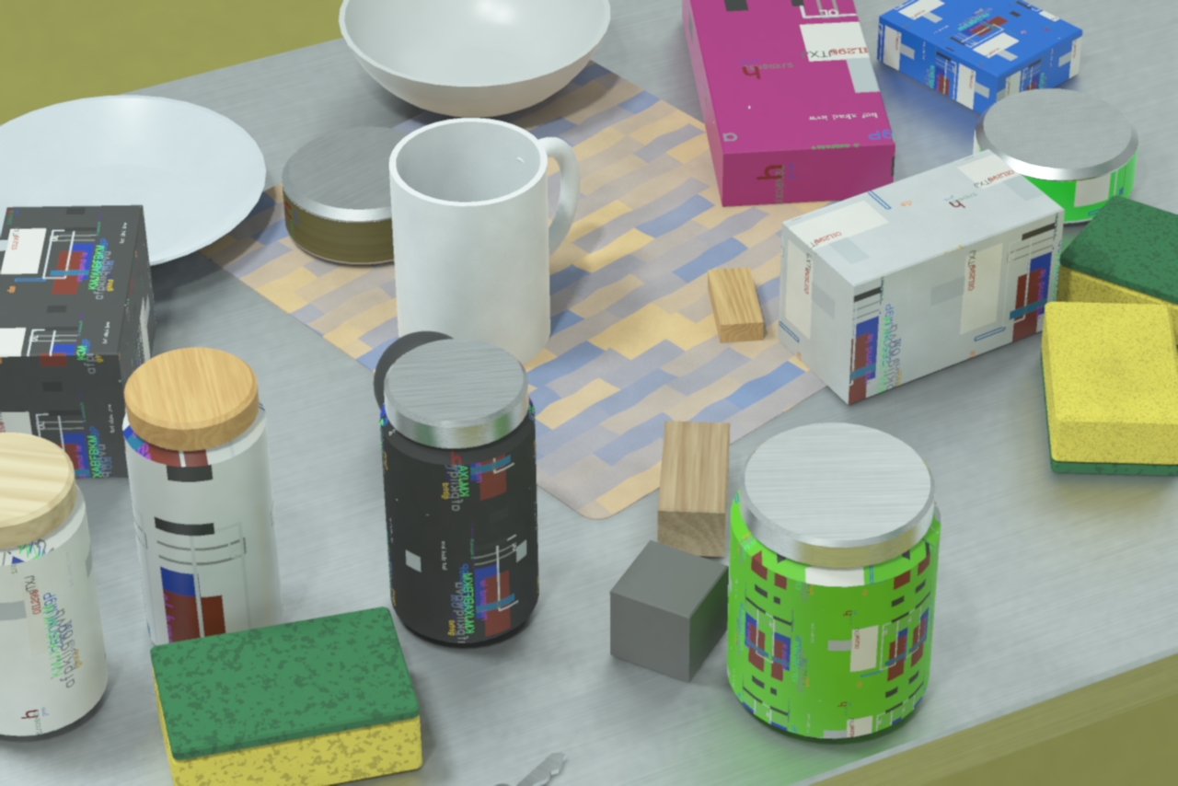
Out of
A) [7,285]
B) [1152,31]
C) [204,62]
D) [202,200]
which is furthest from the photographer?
[204,62]

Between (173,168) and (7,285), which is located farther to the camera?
(173,168)

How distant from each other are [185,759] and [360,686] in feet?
0.261

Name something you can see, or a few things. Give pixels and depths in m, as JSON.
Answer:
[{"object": "sponge", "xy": [1110, 388], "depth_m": 1.508}, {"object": "bowl", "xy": [474, 49], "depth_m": 1.806}]

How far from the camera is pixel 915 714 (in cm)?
138.4

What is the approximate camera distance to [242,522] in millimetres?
1363

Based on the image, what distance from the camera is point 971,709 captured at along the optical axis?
1.386 m

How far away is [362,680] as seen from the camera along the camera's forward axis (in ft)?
4.431

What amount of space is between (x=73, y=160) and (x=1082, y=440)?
56.9 cm

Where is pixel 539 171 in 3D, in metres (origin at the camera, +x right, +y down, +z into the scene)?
(-0.023, -0.106, 1.534)

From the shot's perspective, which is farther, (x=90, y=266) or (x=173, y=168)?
(x=173, y=168)

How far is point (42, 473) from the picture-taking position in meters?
1.326

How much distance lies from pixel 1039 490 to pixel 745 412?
0.483ft

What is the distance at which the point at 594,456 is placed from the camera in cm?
152.3

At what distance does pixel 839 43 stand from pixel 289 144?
11.96 inches

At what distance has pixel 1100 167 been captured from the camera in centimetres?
165.5

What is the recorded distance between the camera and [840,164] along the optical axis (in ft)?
5.499

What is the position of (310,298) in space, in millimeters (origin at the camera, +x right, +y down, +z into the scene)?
(-141, -48, 1626)
